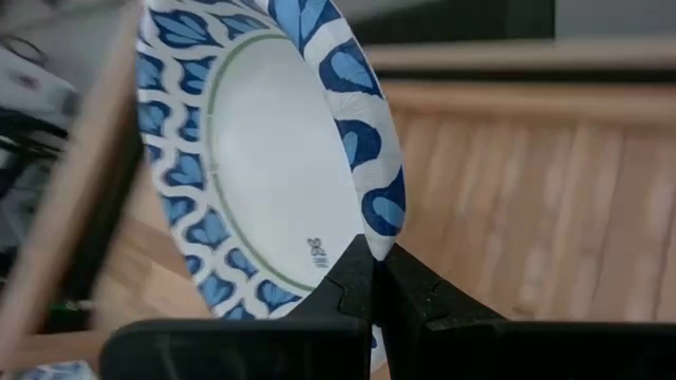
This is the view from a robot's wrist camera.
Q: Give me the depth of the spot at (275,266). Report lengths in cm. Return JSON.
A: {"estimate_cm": 17}
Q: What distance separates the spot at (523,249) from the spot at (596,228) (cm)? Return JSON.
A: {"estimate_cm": 4}
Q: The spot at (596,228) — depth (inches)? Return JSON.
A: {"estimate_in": 8}
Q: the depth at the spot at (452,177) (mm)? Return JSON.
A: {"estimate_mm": 254}
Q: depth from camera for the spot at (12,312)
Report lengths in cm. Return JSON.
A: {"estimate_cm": 42}
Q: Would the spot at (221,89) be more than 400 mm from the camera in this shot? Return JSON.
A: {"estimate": false}
